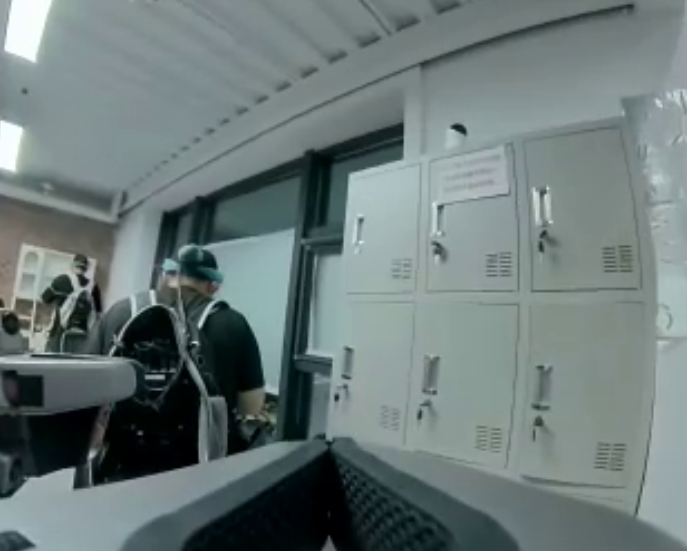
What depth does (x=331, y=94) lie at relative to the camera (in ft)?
6.39

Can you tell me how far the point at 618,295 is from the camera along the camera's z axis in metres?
0.65

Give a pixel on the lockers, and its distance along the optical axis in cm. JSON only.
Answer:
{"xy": [507, 315], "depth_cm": 80.5}

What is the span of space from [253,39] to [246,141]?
865 mm

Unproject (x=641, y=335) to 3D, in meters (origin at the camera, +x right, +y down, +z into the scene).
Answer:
(0.658, 0.132, 0.604)

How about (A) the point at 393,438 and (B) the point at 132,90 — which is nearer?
(A) the point at 393,438

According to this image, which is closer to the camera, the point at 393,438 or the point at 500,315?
the point at 500,315

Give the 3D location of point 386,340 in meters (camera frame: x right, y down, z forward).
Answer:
(0.132, 0.196, 1.006)

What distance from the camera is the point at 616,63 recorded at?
1047 mm

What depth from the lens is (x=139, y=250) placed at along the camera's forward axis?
370.2 cm

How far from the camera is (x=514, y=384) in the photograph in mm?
762

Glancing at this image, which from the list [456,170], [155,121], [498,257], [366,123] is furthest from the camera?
[155,121]

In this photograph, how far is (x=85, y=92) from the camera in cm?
206.5

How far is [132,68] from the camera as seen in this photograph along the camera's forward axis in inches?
74.51

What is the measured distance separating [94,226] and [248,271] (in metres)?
2.85

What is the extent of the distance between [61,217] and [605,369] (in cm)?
523.6

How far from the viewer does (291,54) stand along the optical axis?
1.88 meters

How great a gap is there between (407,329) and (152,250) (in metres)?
3.86
